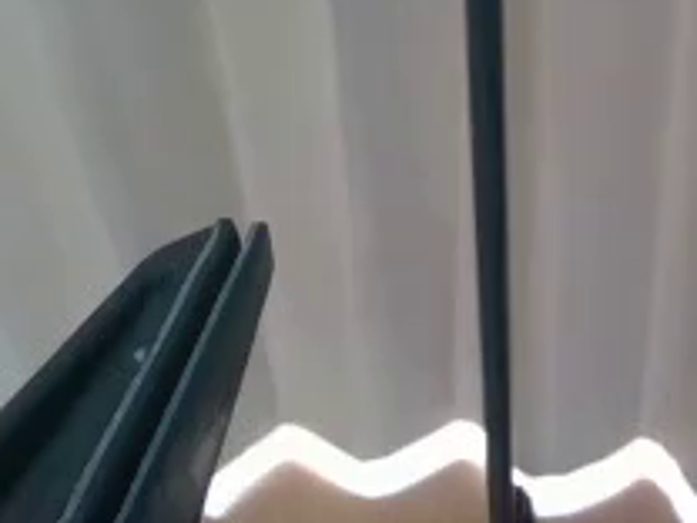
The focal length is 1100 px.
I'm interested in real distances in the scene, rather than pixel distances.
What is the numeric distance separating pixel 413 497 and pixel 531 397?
194mm

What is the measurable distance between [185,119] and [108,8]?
0.364ft

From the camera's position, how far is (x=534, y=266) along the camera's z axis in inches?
39.32

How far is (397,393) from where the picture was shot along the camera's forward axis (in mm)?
1138

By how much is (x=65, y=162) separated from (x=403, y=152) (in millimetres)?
290

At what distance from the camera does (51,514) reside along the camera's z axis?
0.511 ft

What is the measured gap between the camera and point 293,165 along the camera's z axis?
0.989 metres

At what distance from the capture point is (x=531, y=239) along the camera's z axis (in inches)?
38.77

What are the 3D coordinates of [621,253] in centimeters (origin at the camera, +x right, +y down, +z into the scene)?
(25.6, -0.8, 99.6)

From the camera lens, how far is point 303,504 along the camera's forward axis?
1.229 meters

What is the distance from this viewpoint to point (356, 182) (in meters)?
0.968

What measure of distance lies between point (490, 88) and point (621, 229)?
39.4 cm

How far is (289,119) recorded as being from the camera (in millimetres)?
956

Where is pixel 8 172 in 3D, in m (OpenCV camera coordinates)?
(-0.286, -0.076, 1.036)

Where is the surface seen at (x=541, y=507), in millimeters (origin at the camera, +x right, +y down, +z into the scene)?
(212, 270, 1174)

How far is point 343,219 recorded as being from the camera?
3.264ft
